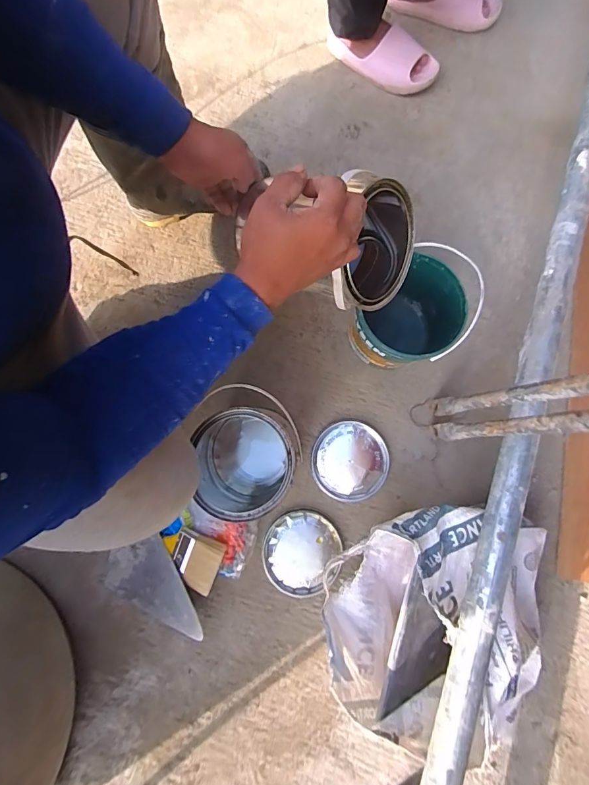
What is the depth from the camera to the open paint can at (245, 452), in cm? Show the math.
Edge pixels: (245, 383), (245, 522)
Real size parallel to the image plane ≈ 23.7 cm
Size in pixels = 522 − 383 = 139 px
Focal length ≈ 390 px
Distance from the camera = focal length × real size ÷ size in pixels = 390 × 23.7 ÷ 139 = 66.5 cm
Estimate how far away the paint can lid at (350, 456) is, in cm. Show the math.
Edge pixels: (350, 420), (350, 503)
Real size parallel to the image plane ≈ 16.4 cm
Size in pixels = 503 − 420 = 83 px
Distance from the camera = focal length × real size ÷ size in pixels = 390 × 16.4 ÷ 83 = 77.1 cm
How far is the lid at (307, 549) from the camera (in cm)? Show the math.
Edge pixels: (302, 509), (302, 599)
Real size parallel to the image plane ≈ 16.9 cm
Size in pixels = 599 − 509 = 90 px
Distance from the camera = focal length × real size ÷ size in pixels = 390 × 16.9 ÷ 90 = 73.2 cm
